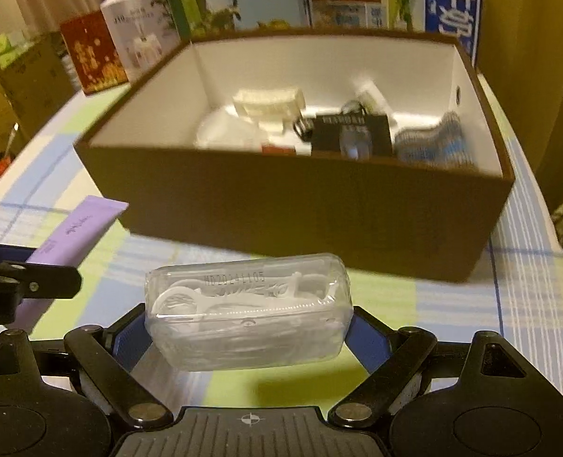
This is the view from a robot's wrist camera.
Find the distance between the tube at (76,237) and the camera.
=> 18.7 cm
Find the distance between point (161,155) and the camera.
=> 24.2 cm
Find the distance between point (243,85) and the camera.
=> 45.4 cm
Find the distance between point (12,1) and the camera.
=> 119.9 cm
Find the distance between point (535,218) and the camera.
=> 29.9 cm
Find the distance between point (202,90) and the camera.
=> 47.0 cm
